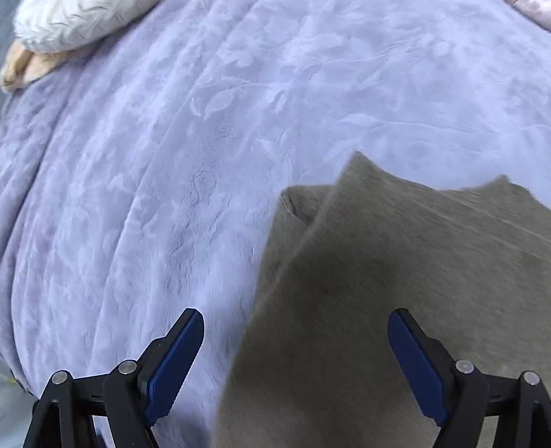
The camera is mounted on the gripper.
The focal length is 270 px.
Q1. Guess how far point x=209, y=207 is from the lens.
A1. 7.3 inches

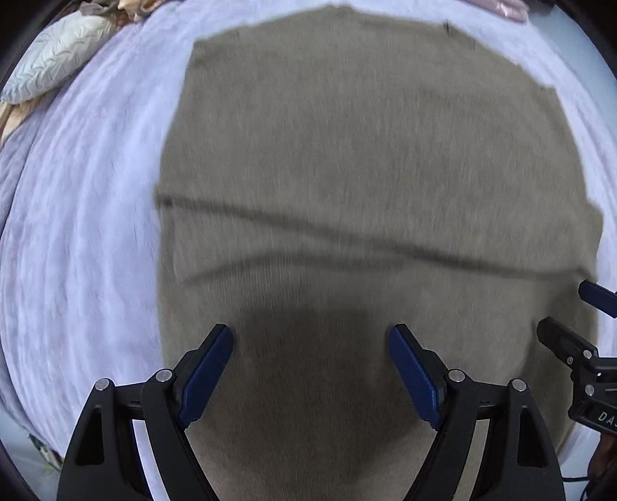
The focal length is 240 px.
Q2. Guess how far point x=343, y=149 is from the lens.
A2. 5.6 inches

